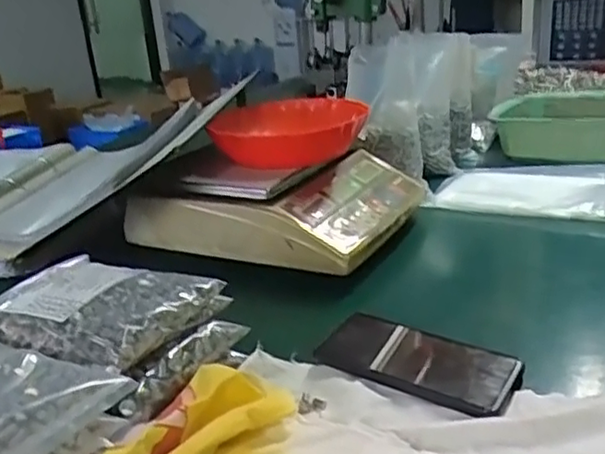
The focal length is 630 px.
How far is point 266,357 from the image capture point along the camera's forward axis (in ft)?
1.815

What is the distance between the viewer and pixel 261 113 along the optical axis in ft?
2.920

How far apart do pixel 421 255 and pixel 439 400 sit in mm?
387

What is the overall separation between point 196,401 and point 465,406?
19.9cm

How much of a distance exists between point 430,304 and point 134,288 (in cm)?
38.4

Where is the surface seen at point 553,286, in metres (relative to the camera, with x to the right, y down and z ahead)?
(0.274, 0.065, 0.691)

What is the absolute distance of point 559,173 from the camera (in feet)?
3.064

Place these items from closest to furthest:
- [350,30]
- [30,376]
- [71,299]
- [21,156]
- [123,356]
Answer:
[30,376]
[123,356]
[71,299]
[21,156]
[350,30]

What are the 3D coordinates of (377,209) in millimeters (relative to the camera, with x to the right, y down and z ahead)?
(93, -21, 786)

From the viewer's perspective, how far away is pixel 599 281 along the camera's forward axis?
674 millimetres

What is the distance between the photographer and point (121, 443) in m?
0.411

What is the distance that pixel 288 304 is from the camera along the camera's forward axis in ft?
2.478

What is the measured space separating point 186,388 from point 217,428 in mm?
48

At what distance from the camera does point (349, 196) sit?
795 millimetres

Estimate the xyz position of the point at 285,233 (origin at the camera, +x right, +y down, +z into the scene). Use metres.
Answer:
(-0.019, 0.008, 0.701)

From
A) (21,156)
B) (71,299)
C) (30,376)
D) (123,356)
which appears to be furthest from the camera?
(21,156)

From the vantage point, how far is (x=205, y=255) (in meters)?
0.773

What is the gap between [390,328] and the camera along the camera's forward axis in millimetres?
578

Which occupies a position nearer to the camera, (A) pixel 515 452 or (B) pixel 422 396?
(A) pixel 515 452

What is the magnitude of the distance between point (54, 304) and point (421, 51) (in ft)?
2.445

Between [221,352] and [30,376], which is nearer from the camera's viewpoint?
[30,376]

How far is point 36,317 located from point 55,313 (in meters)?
0.016

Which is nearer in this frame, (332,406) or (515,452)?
(515,452)
